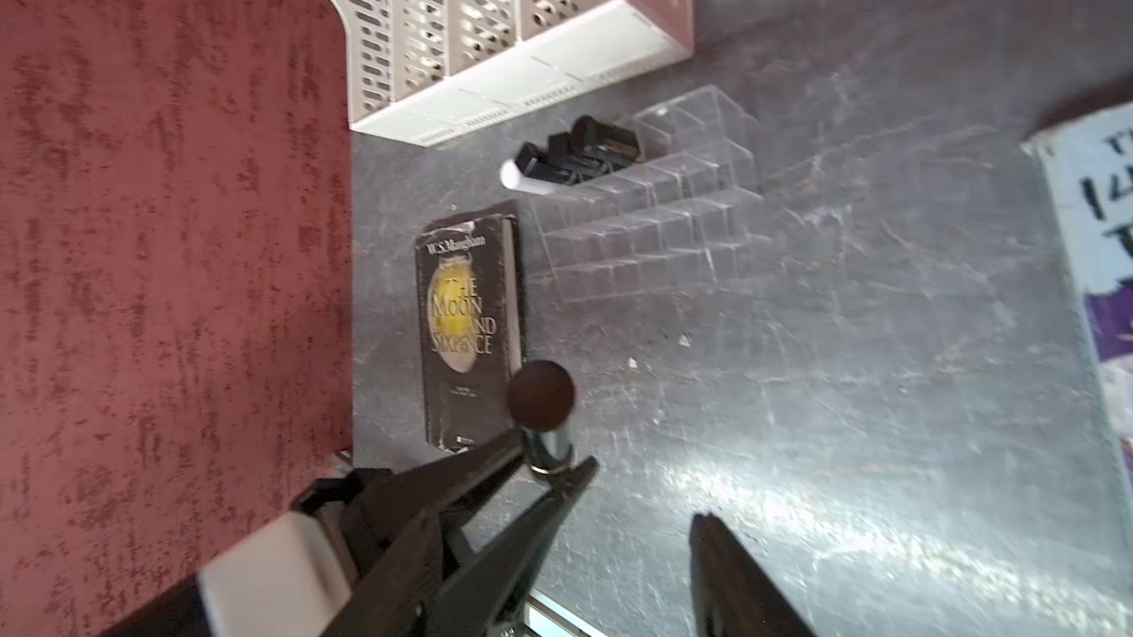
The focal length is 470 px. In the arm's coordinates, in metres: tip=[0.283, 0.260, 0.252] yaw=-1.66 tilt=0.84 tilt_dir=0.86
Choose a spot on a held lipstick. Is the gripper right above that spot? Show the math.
Held lipstick: pixel (541, 403)
Spot straight below the gripper: (837, 372)
Error right in the picture ≈ -0.026 m
Error up in the picture ≈ 0.019 m, after correcting for the viewing angle (in raw pixels, the point is below the landing spot)
Picture right, in the arm's axes = (cos(yaw), sin(yaw)) = (cos(-1.66), sin(-1.66)) = (-0.089, -0.996)
Picture up, in the arm's axes = (-sin(yaw), cos(yaw)) = (0.996, -0.089)
Move = error right × picture right + error up × picture up = -0.026 × (-0.089, -0.996) + 0.019 × (0.996, -0.089) = (0.021, 0.024) m
Goal = tip + move = (0.283, 0.260) + (0.021, 0.024) = (0.304, 0.284) m
Length of the move = √(0.021² + 0.024²) = 0.032 m
Lined up (within 0.02 m)? 0.032 ≥ 0.02, so no
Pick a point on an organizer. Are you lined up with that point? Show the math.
Organizer: pixel (657, 225)
Spot straight below the gripper: (837, 372)
Error right in the picture ≈ -0.116 m
Error up in the picture ≈ 0.086 m
Picture right, in the arm's axes = (cos(yaw), sin(yaw)) = (cos(-1.66), sin(-1.66)) = (-0.089, -0.996)
Picture up, in the arm's axes = (-sin(yaw), cos(yaw)) = (0.996, -0.089)
Move = error right × picture right + error up × picture up = -0.116 × (-0.089, -0.996) + 0.086 × (0.996, -0.089) = (0.096, 0.108) m
Goal = tip + move = (0.283, 0.260) + (0.096, 0.108) = (0.379, 0.368) m
Length of the move = √(0.096² + 0.108²) = 0.144 m
Lined up (within 0.02 m)? 0.144 ≥ 0.02, so no
